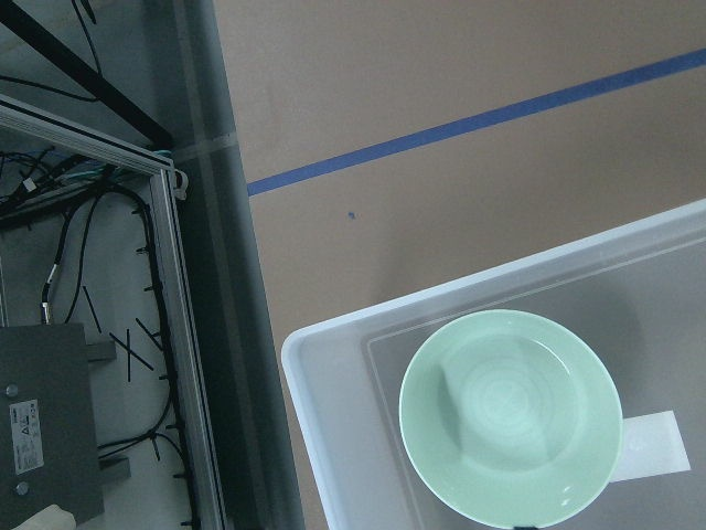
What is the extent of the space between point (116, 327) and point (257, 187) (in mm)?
1070

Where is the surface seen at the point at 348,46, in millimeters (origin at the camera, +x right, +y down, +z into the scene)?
(-4, -160, 372)

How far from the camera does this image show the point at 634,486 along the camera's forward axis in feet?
0.994

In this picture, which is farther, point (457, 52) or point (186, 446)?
point (186, 446)

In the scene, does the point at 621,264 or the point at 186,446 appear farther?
the point at 186,446

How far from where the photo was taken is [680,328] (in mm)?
299

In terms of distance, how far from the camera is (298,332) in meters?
0.268

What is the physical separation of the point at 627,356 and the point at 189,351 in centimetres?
108.4

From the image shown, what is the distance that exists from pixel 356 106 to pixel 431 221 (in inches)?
3.95

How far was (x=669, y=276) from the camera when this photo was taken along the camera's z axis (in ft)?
0.992

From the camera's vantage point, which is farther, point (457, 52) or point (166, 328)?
point (166, 328)

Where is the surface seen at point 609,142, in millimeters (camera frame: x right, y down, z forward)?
(158, -77, 316)

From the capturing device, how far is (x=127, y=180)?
1.298 metres

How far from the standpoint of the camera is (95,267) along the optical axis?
1324 mm

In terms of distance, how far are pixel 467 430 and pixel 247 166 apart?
0.246 meters

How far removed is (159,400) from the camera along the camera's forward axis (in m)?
1.247

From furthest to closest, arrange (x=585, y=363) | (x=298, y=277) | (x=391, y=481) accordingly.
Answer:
1. (x=298, y=277)
2. (x=391, y=481)
3. (x=585, y=363)

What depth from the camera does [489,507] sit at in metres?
0.294

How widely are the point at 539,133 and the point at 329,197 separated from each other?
0.484 ft

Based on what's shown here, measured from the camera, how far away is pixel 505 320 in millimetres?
308

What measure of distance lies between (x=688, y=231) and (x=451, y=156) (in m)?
0.148

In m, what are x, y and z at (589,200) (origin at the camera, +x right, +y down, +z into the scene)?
(0.146, -0.042, 0.318)

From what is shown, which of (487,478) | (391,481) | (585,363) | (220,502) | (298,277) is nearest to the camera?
(585,363)
